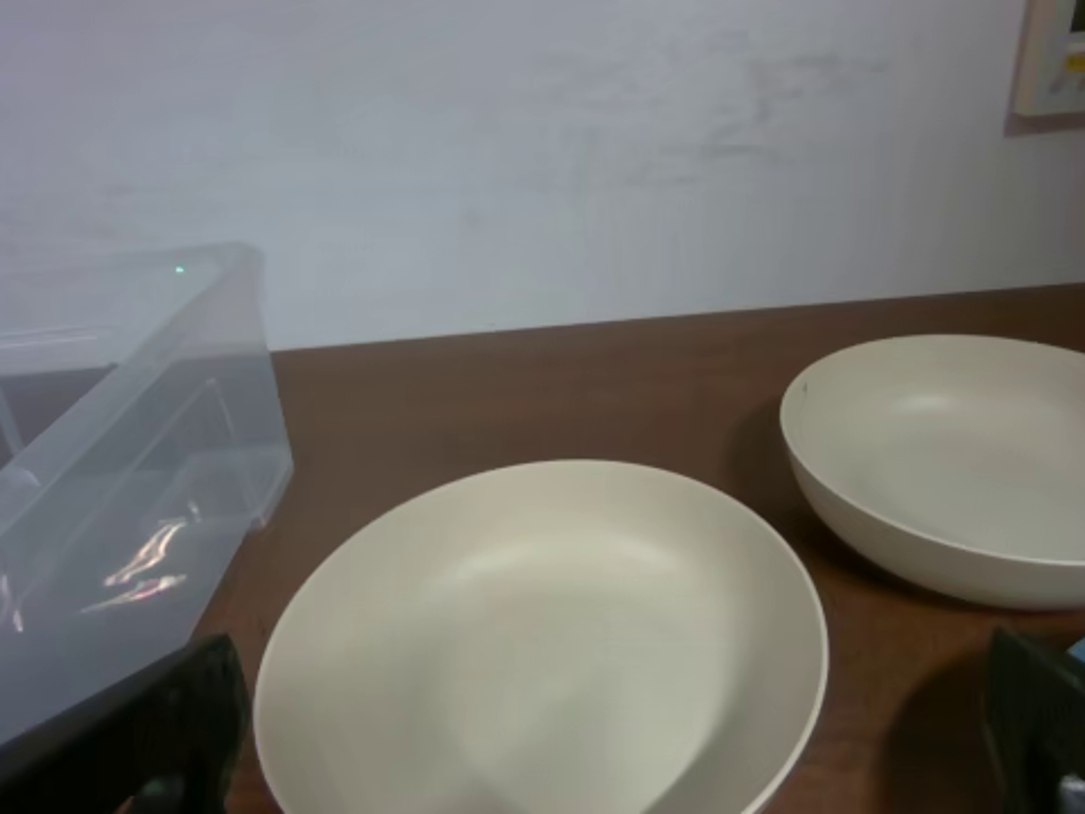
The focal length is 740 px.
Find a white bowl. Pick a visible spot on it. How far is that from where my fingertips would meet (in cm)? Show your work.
Where the fingertips would meet: at (595, 674), depth ≈ 9.5 cm
White bowl: at (545, 652), depth ≈ 31.1 cm
Forward = object depth - fingertip depth = 31.1 - 9.5 = 21.6 cm
Right of the fingertips ≈ -2.2 cm
Down from the fingertips ≈ 7.0 cm
Total distance = √(forward² + right² + down²) = √(21.6² + (-2.2)² + 7.0²) = 22.8 cm
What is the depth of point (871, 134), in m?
0.568
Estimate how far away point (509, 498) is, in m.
0.347
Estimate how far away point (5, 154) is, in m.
0.548
